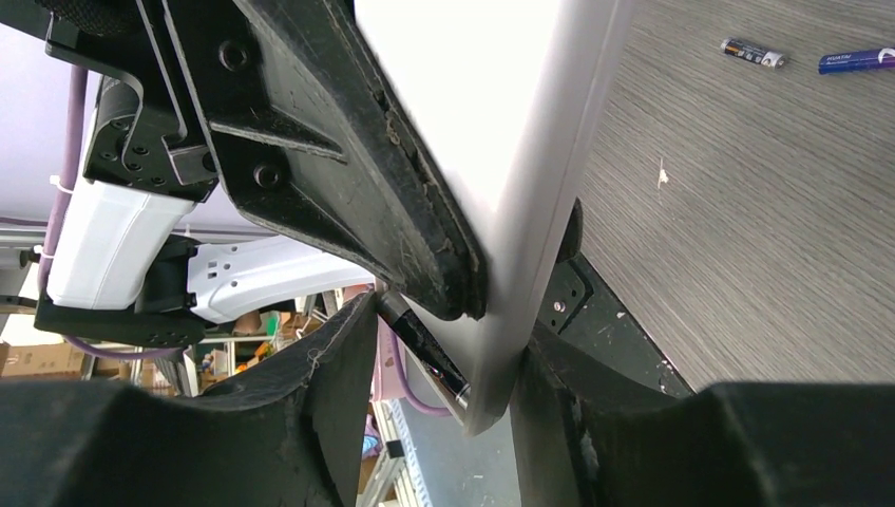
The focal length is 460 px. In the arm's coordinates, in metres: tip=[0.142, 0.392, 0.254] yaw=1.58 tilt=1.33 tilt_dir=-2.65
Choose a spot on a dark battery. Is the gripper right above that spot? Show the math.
Dark battery: pixel (738, 48)
Where the gripper would land: (812, 316)
Gap right in the image ≈ -0.016 m
Gap up in the image ≈ 0.171 m
Image right, in the arm's axes = (cos(yaw), sin(yaw)) = (cos(1.58), sin(1.58)) = (-0.009, 1.000)
Image up, in the arm's axes = (-sin(yaw), cos(yaw)) = (-1.000, -0.009)
Move = gap right × image right + gap up × image up = -0.016 × (-0.009, 1.000) + 0.171 × (-1.000, -0.009) = (-0.171, -0.018) m
Goal = tip + move = (0.142, 0.392) + (-0.171, -0.018) = (-0.029, 0.374) m
Distance to move = √((-0.171)² + (-0.018)²) = 0.172 m
Lined up (within 0.02 m)? 0.172 ≥ 0.02, so no
